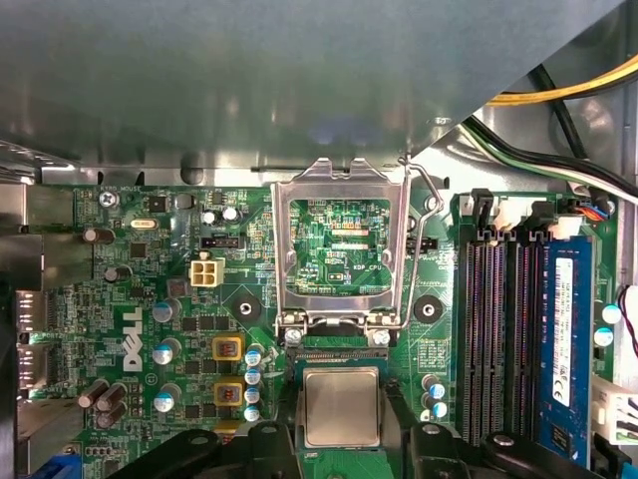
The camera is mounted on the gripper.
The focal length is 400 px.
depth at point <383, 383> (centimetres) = 15.5
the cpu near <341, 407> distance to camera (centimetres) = 15.3
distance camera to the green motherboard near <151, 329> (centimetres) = 16.1
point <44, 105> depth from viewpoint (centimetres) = 8.7
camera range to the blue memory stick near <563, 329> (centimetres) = 14.5
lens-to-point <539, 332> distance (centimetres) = 15.9
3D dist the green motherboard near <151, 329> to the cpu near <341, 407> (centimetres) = 8.3
